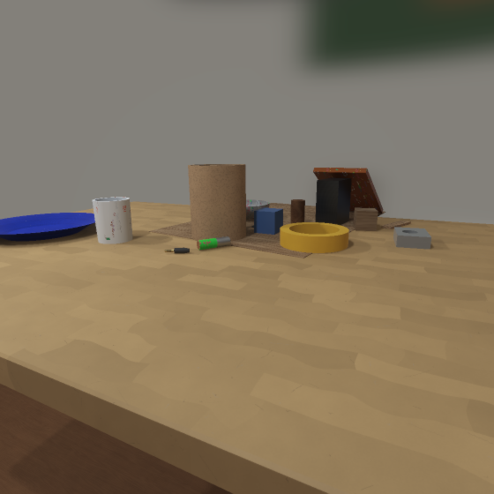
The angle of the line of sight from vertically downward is 75 degrees.
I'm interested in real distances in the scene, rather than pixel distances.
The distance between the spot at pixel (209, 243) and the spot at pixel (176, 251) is 49mm.
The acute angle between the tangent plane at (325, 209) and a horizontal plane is 90 degrees.
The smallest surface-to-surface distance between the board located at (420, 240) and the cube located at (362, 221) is 49mm.
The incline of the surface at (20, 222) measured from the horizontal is 23 degrees.
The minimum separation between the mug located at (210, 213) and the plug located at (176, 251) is 61mm.
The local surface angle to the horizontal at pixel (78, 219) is 23 degrees.
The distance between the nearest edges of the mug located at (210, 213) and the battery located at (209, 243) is 16mm.
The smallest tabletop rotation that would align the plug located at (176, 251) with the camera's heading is 87 degrees.
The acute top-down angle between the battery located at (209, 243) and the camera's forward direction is 61 degrees.
